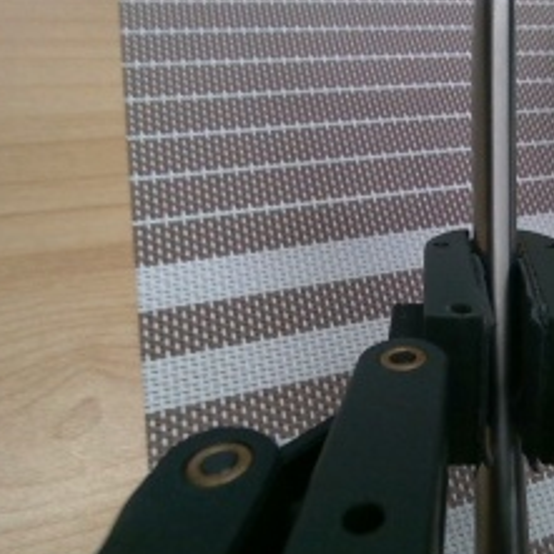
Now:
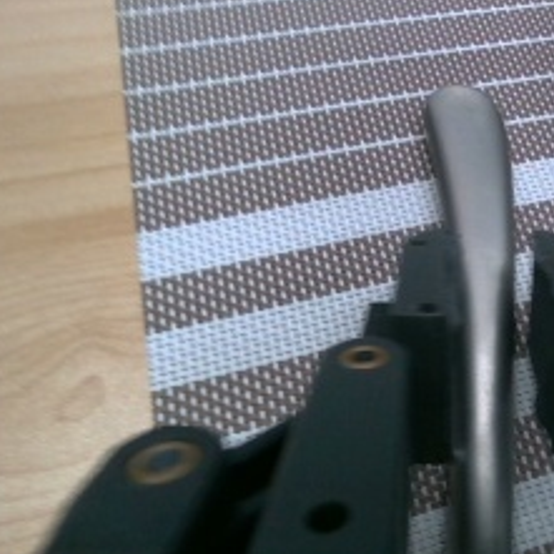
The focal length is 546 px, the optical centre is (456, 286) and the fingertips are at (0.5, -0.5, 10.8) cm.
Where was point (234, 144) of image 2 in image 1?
[228, 190]
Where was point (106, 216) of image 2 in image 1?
[106, 250]
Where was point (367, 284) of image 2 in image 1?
[345, 323]
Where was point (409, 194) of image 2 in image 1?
[384, 244]
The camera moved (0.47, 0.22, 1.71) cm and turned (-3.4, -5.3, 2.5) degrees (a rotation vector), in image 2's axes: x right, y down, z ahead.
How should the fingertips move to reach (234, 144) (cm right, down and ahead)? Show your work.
In image 1: (228, 190)
Lens distortion: small
Without the rotation = (228, 190) rotated by (3.4, 5.3, -2.5) degrees = (279, 169)
Disparity in x = 279 - 234 = 45 px
Pixels from centre = 279 - 456 = -177 px
Depth = (focal length * move right - pixels from centre * move ahead) / disparity = (546 * 0.47 - (-177) * 1.71) / 45 = (256.62 - (-302.67)) / 45 = 559.29 / 45 = 12.4 cm
Right of the camera = (x - centre x) * depth / focal length = (234 - 456) * 12.4 / 546 = -5.0 cm
Down from the camera = (y - centre y) * depth / focal length = (144 - 286) * 12.4 / 546 = -3.2 cm
Offset = (right, down, depth) - fingertips = (-5.0, -3.2, 12.4) - (0.5, -0.5, 10.8) = (-5.5, -2.7, 1.6) cm
Would the fingertips close on that exact spot? no
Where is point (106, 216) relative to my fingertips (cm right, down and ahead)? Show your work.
In image 1: (106, 250)
Lens distortion: small
Without the rotation = (106, 250) rotated by (3.4, 5.3, -2.5) degrees = (170, 234)
Disparity in x = 170 - 106 = 64 px
Pixels from centre = 170 - 456 = -286 px
Depth = (focal length * move right - pixels from centre * move ahead) / disparity = (546 * 0.47 - (-286) * 1.71) / 64 = (256.62 - (-489.06)) / 64 = 745.68 / 64 = 11.7 cm
Right of the camera = (x - centre x) * depth / focal length = (106 - 456) * 11.7 / 546 = -7.5 cm
Down from the camera = (y - centre y) * depth / focal length = (216 - 286) * 11.7 / 546 = -1.5 cm
Offset = (right, down, depth) - fingertips = (-7.5, -1.5, 11.7) - (0.5, -0.5, 10.8) = (-8.0, -1.0, 0.9) cm
Would the fingertips close on that exact spot? no
